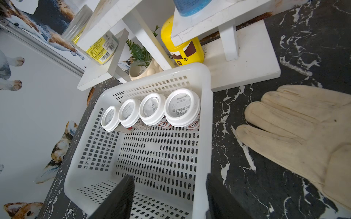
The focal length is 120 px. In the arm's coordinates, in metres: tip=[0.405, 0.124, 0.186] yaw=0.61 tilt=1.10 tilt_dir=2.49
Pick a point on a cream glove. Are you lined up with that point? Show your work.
Cream glove: at (303, 132)
Spot straight below the gripper: (199, 184)
Error right in the image ≈ 0.137 m
Error up in the image ≈ 0.064 m
Image right, in the arm's axes = (cos(yaw), sin(yaw)) = (cos(0.61), sin(0.61)) = (0.820, 0.573)
Image up, in the arm's axes = (-sin(yaw), cos(yaw)) = (-0.573, 0.820)
Move = error right × image right + error up × image up = 0.137 × (0.820, 0.573) + 0.064 × (-0.573, 0.820) = (0.076, 0.131) m
New position = tip + move = (0.405, 0.124) + (0.076, 0.131) = (0.481, 0.255) m
Length of the move = √(0.076² + 0.131²) = 0.151 m
Lined up (within 0.02 m)? 0.151 ≥ 0.02, so no
